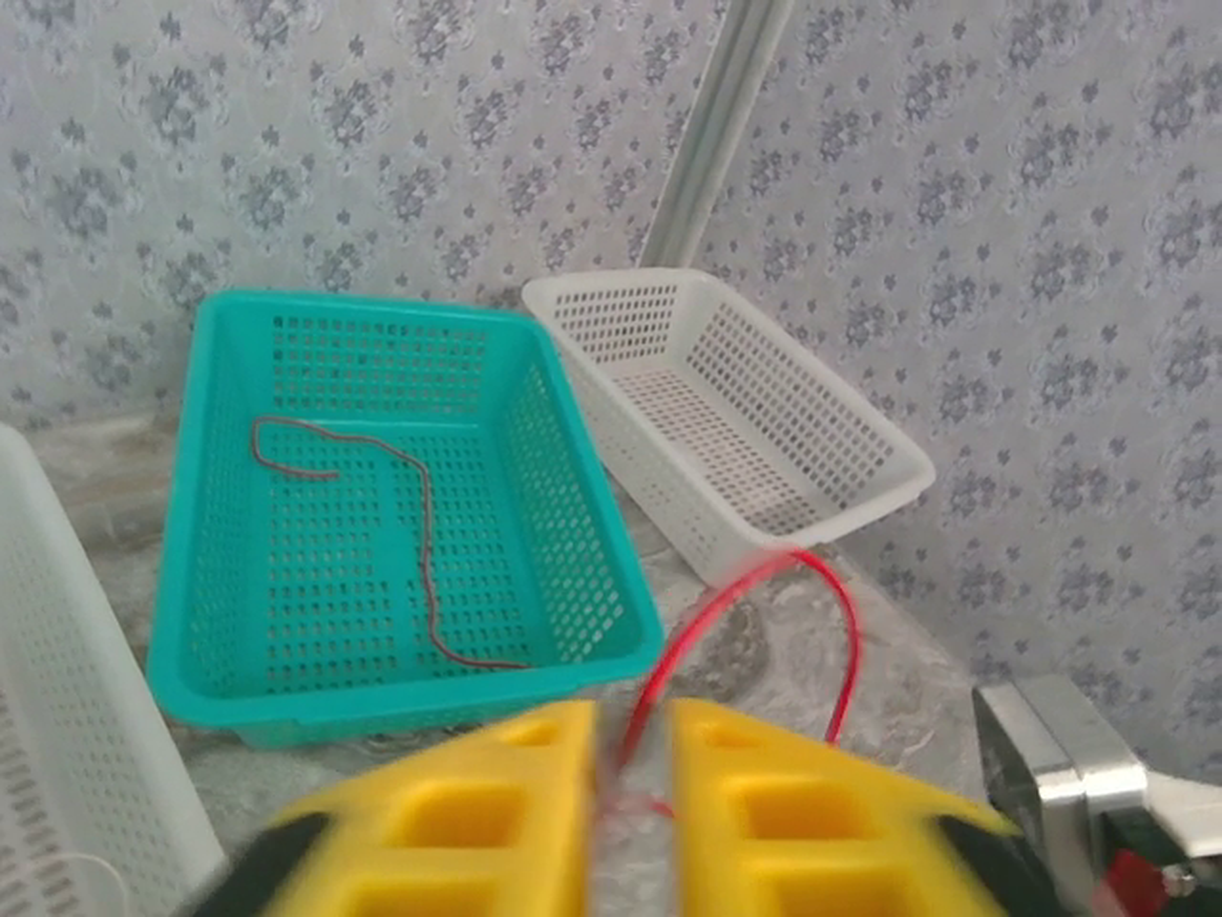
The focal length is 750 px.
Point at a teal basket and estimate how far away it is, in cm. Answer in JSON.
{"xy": [291, 629], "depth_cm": 48.0}
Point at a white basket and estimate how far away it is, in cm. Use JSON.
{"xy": [749, 449], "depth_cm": 78.0}
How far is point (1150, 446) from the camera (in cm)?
55.6
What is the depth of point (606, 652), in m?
0.466
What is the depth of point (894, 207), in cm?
66.1
